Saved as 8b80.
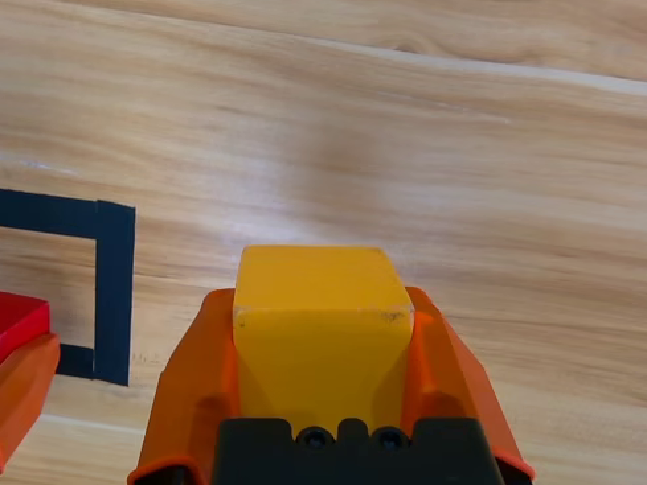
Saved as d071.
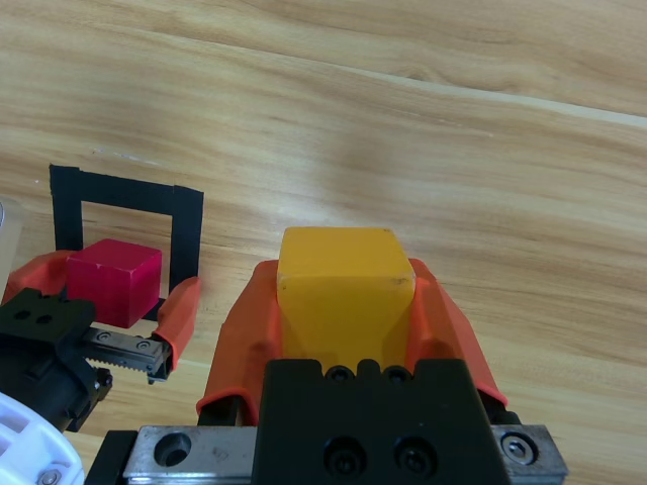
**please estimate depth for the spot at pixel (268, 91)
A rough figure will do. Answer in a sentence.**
The spot at pixel (268, 91) has a depth from the camera of 23 cm.

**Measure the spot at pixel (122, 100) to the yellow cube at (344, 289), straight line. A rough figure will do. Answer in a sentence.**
The estimated distance from the yellow cube at (344, 289) to the spot at pixel (122, 100) is 21 cm.

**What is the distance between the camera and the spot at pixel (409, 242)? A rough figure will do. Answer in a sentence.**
The spot at pixel (409, 242) sits 26 cm from the camera.

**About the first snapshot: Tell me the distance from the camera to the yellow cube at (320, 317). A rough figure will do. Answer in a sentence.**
The yellow cube at (320, 317) has a depth from the camera of 11 cm.

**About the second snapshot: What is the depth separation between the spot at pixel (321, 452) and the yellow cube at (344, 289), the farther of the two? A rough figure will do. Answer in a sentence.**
The depth offset of the yellow cube at (344, 289) relative to the spot at pixel (321, 452) is 5 cm.

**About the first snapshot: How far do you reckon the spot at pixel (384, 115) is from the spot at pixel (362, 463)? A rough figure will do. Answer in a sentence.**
The direct distance between the spot at pixel (384, 115) and the spot at pixel (362, 463) works out to 19 cm.

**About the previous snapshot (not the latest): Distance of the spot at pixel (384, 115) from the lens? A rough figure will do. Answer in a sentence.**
Seen from the camera, the spot at pixel (384, 115) lies at a depth of 24 cm.

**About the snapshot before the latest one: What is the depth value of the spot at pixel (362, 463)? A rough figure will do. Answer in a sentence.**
Looking through the camera, the spot at pixel (362, 463) is about 7 cm away.

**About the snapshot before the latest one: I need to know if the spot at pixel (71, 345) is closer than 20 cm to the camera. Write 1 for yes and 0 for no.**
0

